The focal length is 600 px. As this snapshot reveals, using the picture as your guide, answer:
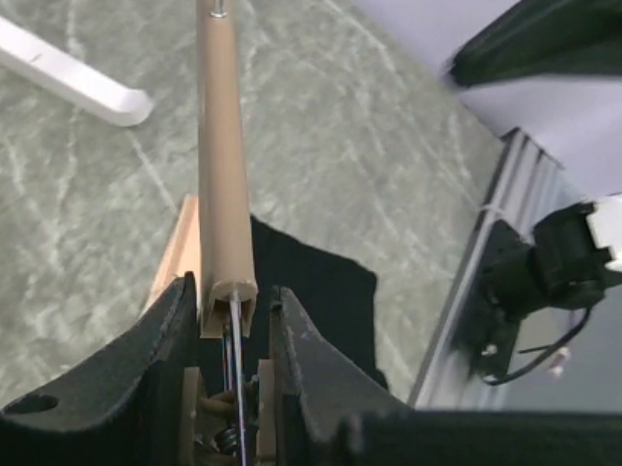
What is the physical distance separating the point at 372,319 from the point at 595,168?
0.48 metres

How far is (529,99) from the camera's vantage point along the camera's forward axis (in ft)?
2.73

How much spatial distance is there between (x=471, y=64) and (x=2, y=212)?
0.37 metres

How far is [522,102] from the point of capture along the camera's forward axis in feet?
2.75

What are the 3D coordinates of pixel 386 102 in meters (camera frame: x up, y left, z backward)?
(0.156, -0.089, -0.721)

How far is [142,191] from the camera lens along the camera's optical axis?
487 mm

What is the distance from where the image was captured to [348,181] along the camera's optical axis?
626 millimetres

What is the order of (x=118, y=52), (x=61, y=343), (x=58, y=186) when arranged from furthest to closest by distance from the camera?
(x=118, y=52) > (x=58, y=186) > (x=61, y=343)

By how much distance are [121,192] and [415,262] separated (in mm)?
311

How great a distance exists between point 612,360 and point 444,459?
80.5 cm

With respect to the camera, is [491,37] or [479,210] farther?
[479,210]

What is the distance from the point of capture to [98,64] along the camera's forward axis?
1.691ft

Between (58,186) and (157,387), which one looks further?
(58,186)

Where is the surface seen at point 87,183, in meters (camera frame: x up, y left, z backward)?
(0.039, 0.178, -0.463)

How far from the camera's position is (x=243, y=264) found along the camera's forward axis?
0.433 feet

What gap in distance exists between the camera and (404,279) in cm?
61.1

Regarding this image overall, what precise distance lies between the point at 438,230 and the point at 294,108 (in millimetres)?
207

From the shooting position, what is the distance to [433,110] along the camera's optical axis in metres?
0.77

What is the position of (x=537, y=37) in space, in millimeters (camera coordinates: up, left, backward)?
(49, -56, -151)

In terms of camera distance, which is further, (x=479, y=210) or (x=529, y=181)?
(x=529, y=181)

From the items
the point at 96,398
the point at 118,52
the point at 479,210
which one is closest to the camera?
the point at 96,398

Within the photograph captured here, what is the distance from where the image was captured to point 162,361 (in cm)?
9.2

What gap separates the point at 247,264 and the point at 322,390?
2.14 inches
